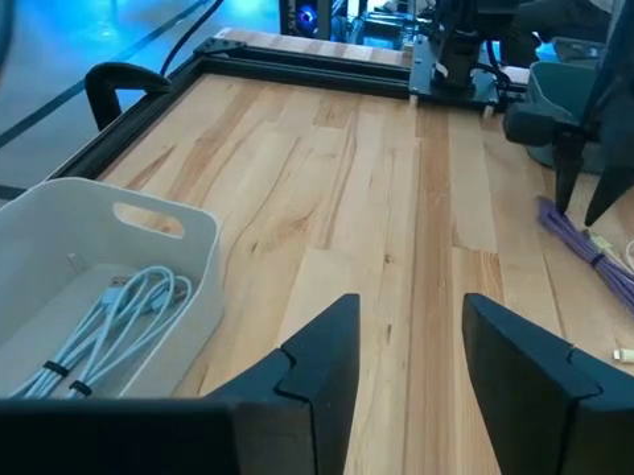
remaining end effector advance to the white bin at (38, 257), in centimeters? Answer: 18.4 cm.
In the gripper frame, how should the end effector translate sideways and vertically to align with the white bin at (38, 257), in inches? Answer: 9.9 in left and 2.3 in down.
